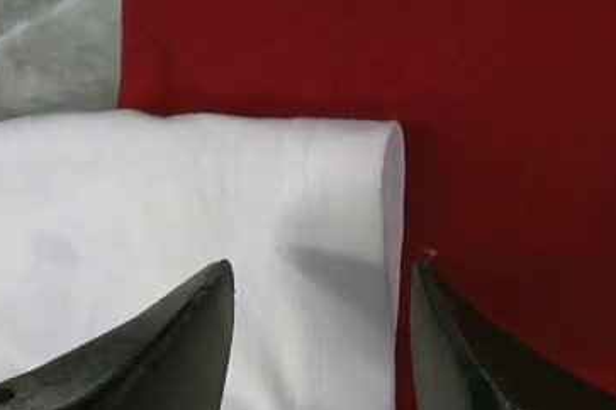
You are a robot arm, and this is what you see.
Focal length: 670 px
[request] Determine how far the end effector tips are from the white hem at (128, 202). Answer in m. Just the number.
[reply] 0.066
[request] I need to line up with the red cloth at (550, 49). How far sideways? Answer in m. Just the number. Count right as positive.
[reply] +0.053
